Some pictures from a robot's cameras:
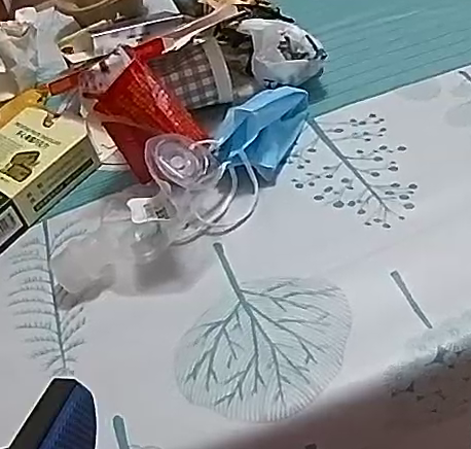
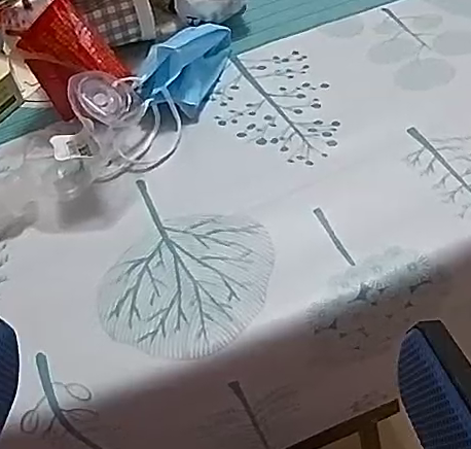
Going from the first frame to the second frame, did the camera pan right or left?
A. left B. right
B
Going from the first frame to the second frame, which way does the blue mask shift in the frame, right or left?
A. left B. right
A
